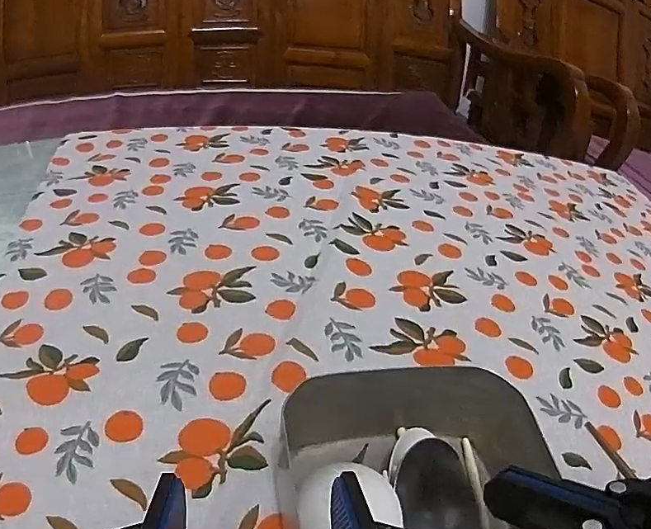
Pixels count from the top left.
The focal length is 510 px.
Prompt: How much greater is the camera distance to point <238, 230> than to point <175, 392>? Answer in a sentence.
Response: My estimate is 0.147 metres.

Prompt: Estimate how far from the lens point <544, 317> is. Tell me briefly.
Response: 0.379 metres.

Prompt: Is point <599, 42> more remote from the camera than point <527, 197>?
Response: Yes

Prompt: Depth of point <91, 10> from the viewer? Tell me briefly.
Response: Around 1.044 metres.

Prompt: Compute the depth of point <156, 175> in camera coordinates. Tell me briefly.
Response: About 0.492 metres.

